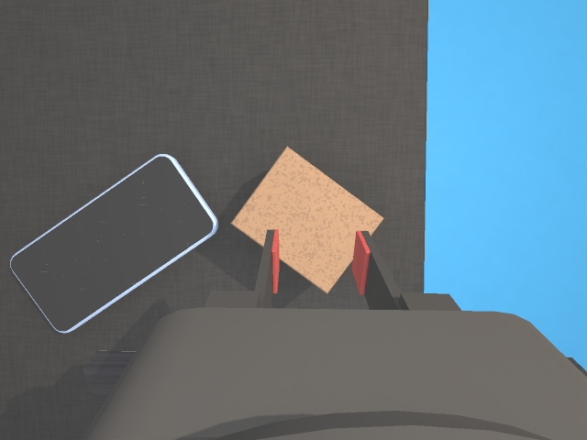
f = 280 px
If I'm looking through this camera, how far away is the box located at (306, 219)?
A: 17.6 cm
B: 29.2 cm
Answer: A
If I'm looking through this camera, how far away is the phone located at (114, 243)?
A: 48.9 cm
B: 32.1 cm
C: 21.0 cm
Answer: C
If I'm looking through this camera, how far away is the spot at (569, 195)?
A: 39.0 cm
B: 61.9 cm
C: 98.3 cm
Answer: C
If I'm looking through this camera, how far away is the spot at (230, 131)?
A: 30.8 cm
B: 21.5 cm
Answer: B
If I'm looking through this camera, how far away is the spot at (37, 48)?
A: 21.2 cm
B: 9.4 cm
C: 14.2 cm
D: 6.3 cm
Answer: A
